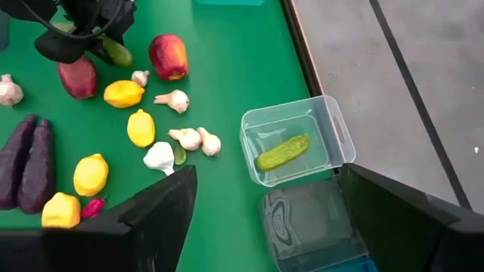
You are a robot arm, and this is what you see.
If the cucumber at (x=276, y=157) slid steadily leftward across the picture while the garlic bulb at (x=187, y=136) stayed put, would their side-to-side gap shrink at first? yes
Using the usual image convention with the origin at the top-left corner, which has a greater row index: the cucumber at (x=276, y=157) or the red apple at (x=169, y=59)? the cucumber
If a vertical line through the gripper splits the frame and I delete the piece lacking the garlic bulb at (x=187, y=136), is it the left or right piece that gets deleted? right
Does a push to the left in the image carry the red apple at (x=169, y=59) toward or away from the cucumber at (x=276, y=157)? away from
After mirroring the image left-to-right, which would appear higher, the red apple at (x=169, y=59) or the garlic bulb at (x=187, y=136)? the red apple
